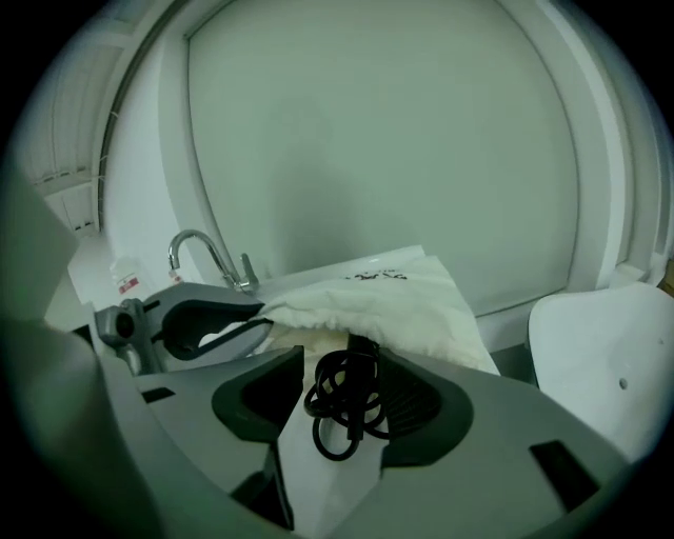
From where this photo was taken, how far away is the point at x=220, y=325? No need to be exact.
Roughly 13 centimeters.
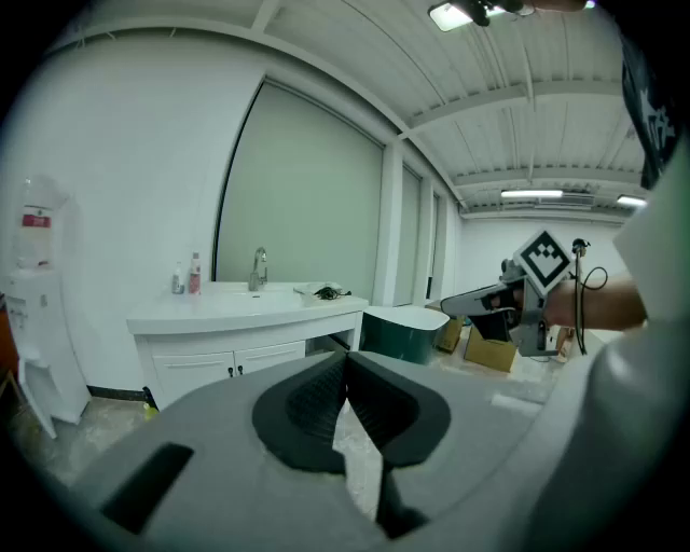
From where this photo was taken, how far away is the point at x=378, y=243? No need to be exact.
Roughly 184 centimeters.
